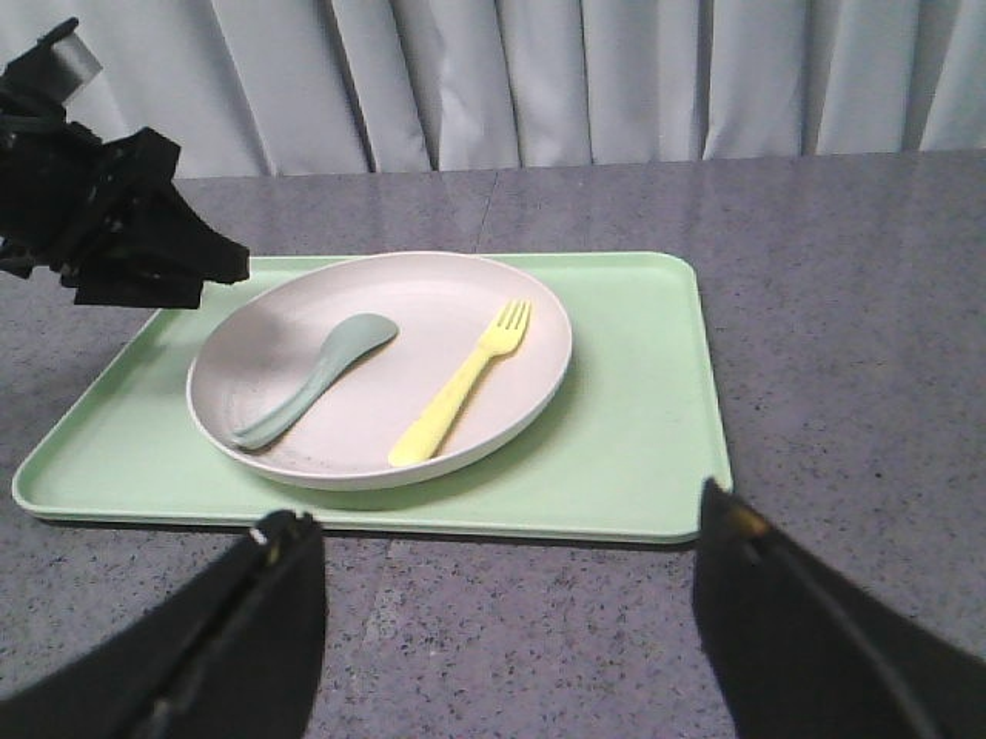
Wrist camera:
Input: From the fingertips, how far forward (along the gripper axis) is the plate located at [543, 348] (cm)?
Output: 33.9 centimetres.
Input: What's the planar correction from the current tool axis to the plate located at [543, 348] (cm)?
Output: Right: 2.8 centimetres; down: 9.1 centimetres.
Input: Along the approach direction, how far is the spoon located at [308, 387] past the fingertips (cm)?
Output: 32.3 centimetres.
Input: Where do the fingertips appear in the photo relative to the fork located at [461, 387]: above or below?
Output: Below.
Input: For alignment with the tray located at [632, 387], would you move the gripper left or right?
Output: Right.
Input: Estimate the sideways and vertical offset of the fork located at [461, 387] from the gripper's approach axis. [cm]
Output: Left: 2.1 centimetres; down: 10.5 centimetres.
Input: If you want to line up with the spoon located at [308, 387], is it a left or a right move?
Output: Left.
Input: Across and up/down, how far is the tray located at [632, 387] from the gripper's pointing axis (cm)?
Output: Right: 7.9 centimetres; down: 10.5 centimetres.
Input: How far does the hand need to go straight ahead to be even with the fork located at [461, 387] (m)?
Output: 0.311 metres.
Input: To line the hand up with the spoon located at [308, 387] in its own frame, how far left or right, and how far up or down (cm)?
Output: Left: 11.4 centimetres; down: 11.0 centimetres.
